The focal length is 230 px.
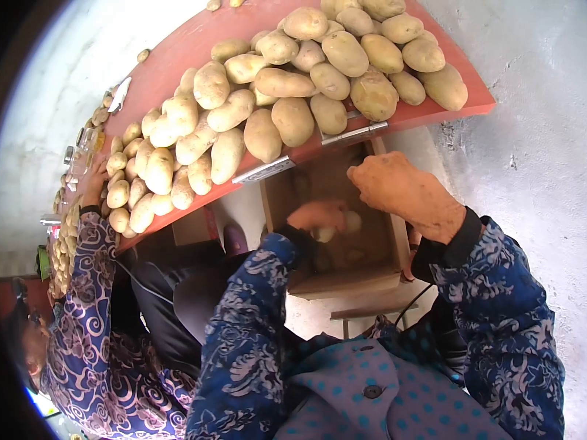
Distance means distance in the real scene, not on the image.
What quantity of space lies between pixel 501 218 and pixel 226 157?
56.2 centimetres

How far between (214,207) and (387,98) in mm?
730

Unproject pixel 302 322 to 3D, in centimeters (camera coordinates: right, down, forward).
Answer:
(2.1, 35.7, 72.9)

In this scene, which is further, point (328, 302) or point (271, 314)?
point (328, 302)

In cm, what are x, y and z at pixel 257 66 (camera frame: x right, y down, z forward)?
(-6.4, -22.4, 27.3)

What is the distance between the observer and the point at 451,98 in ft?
0.71

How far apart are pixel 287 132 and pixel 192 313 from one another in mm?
316

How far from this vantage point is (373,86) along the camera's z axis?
0.25 m

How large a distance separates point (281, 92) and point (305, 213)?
7.52 inches

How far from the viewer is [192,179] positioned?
1.140ft

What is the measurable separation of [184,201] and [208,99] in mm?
181

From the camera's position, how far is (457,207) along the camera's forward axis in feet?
0.57

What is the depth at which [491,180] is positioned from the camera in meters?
0.34

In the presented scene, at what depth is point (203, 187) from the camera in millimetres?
355

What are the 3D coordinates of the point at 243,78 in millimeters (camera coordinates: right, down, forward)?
(-82, -208, 282)

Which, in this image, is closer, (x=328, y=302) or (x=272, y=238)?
(x=272, y=238)

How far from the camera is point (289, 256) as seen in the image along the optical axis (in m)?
0.34

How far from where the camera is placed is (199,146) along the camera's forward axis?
321mm

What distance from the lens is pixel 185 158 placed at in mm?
321

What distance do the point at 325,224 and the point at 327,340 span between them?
220 mm
